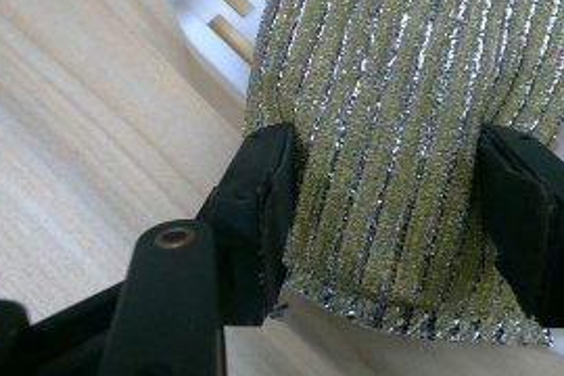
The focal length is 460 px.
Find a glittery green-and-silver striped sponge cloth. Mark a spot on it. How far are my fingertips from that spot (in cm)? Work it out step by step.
Where the fingertips would meet: at (381, 157), depth ≈ 11.2 cm
Glittery green-and-silver striped sponge cloth: at (431, 15), depth ≈ 9.4 cm
Ahead = object depth - fingertip depth = 9.4 - 11.2 = -1.8 cm
Right of the fingertips ≈ 0.9 cm
Down from the fingertips ≈ -3.0 cm
Straight-line distance = sqrt(ahead^2 + right^2 + down^2) = sqrt((-1.8)^2 + 0.9^2 + (-3.0)^2) = 3.6 cm
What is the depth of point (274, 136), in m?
0.091
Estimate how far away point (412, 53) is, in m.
0.093
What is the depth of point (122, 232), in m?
0.126
